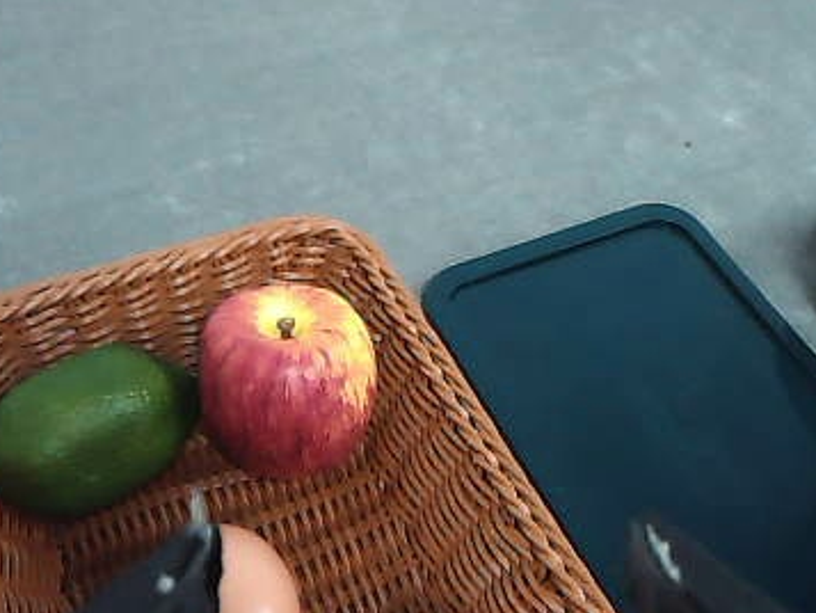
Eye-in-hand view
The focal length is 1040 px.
### In terms of the image's left and right, which way does the basket seen at (x=362, y=271) go to reach the avocado?
A: right
B: left
B

### For reaching the basket seen at (x=362, y=271), does the apple go up or down in the picture?
A: down
B: up
B

### in the frame, does the avocado sit left or right of the apple?
A: left
B: right
A

